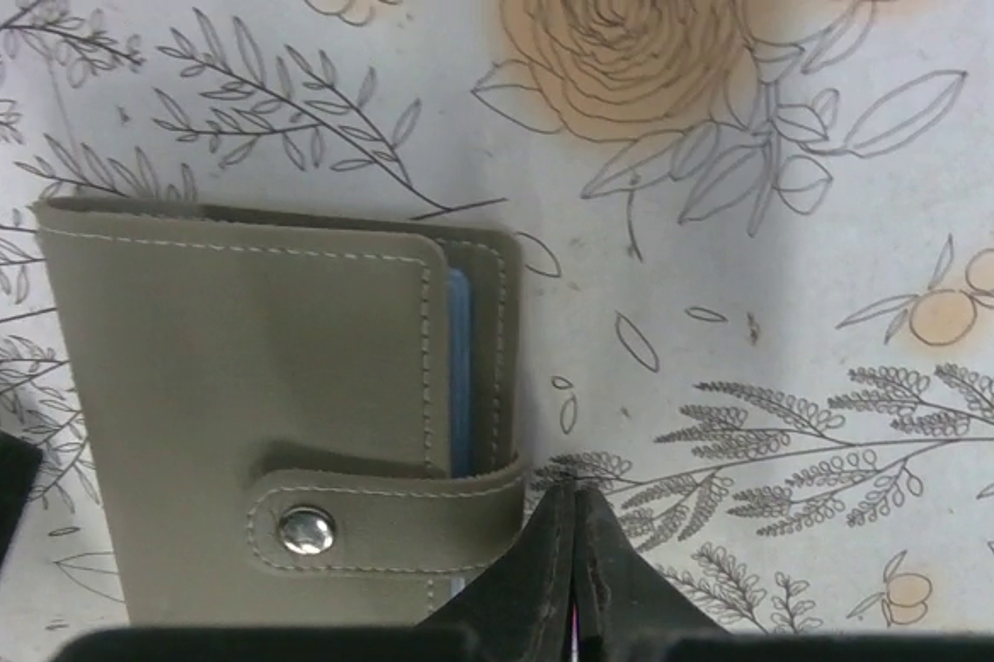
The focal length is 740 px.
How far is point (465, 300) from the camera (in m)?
0.128
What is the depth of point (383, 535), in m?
0.133
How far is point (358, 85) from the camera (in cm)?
12.3
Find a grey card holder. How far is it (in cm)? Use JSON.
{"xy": [256, 322], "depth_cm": 12.0}
